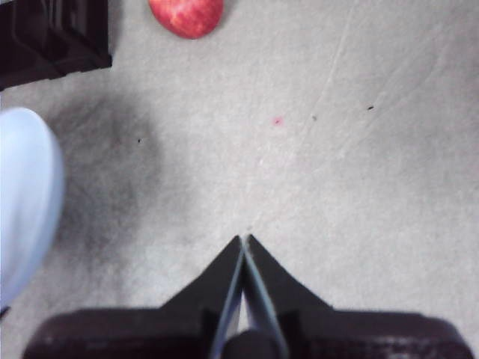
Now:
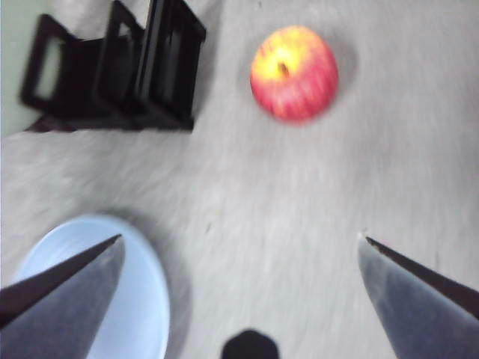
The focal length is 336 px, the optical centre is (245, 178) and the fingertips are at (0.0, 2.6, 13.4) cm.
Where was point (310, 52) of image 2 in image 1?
out of view
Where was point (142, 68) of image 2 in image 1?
[53, 4]
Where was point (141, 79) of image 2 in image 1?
[54, 10]
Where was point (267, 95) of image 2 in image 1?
[163, 8]
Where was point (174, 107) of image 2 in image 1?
[90, 42]
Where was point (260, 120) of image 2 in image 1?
[168, 45]
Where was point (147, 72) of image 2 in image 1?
[57, 2]
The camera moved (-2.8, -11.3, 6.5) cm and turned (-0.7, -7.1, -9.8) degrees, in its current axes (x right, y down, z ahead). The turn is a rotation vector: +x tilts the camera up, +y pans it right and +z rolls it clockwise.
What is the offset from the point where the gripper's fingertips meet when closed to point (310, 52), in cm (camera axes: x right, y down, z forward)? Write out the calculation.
Same point in image 1: out of view, so can't triangulate
Estimated depth ≈ 26.7 cm
Right of the camera = (x - centre x) * depth / focal length = (310 - 245) * 26.7 / 336 = 5.2 cm
Down from the camera = (y - centre y) * depth / focal length = (52 - 178) * 26.7 / 336 = -10.0 cm
From the fingertips = (right, down, depth) - fingertips = (5.2, -10.0, 26.7) - (0.0, 2.6, 13.4) = (5.2, -12.6, 13.3) cm
Between the fingers? no
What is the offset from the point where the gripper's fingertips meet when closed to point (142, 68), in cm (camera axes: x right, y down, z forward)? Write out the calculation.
Same point in image 1: (53, 4)
Lens distortion: small
Corrected for the turn = (53, 4) rotated by (0.7, 7.1, 9.8) degrees = (134, -17)
Parallax in y = -17 - 68 = -85 px
Pixels from centre = -17 - 178 = -195 px
Depth = (focal length * move down - pixels from centre * move ahead) / parallax = (336 * (-11.3) - (-195) * 6.5) / (-85) = (-3796.8 - (-1267.5)) / (-85) = -2529.3 / (-85) = 29.8 cm
Right of the camera = (x - centre x) * depth / focal length = (142 - 245) * 29.8 / 336 = -9.1 cm
Down from the camera = (y - centre y) * depth / focal length = (68 - 178) * 29.8 / 336 = -9.8 cm
From the fingertips = (right, down, depth) - fingertips = (-9.1, -9.8, 29.8) - (0.0, 2.6, 13.4) = (-9.1, -12.4, 16.4) cm
Between the fingers? no
